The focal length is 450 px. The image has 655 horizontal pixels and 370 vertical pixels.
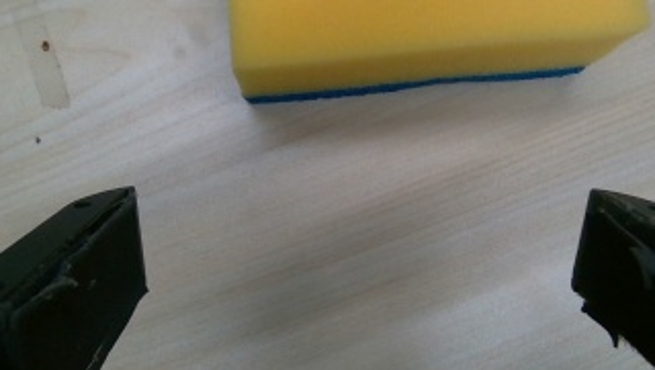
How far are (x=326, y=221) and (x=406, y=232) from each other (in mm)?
26

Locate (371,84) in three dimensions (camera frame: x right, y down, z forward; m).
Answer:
(0.014, -0.032, 0.141)

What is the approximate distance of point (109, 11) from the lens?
0.507 ft

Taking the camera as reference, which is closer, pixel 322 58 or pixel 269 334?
pixel 322 58

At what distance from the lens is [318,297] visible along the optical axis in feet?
0.466

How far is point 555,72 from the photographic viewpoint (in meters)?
0.147

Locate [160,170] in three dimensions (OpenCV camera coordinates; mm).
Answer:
(-56, -5, 147)

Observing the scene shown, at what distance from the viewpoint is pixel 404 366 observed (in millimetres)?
139

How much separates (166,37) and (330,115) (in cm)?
6.4

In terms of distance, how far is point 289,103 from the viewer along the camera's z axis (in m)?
0.150

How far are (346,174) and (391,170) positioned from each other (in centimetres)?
1.5

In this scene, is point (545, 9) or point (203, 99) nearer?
point (545, 9)

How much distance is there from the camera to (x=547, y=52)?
0.421ft

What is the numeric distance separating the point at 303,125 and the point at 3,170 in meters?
0.103

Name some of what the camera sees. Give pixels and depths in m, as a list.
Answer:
- sponge (432, 13): 0.118 m

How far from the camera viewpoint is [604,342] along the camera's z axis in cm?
14.1

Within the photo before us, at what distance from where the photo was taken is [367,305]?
0.142 meters
